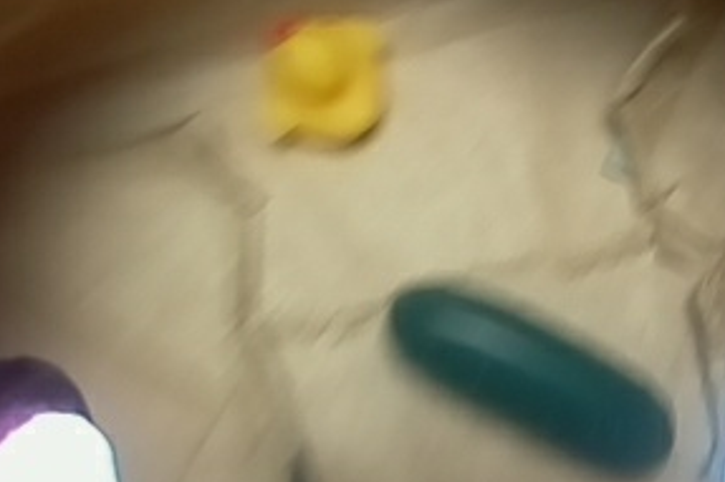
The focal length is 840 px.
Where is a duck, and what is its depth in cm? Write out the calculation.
Position in the image: (324, 61)
Opposite edges: (324, 18), (324, 147)
Size in pixels = 147 - 18 = 129 px
True size ≈ 3.3 cm
Distance = focal length × true size / size in pixels = 840 × 3.3 / 129 = 21.5 cm
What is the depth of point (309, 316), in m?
0.205
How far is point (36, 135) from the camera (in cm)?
21.7
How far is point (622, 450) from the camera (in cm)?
18.7
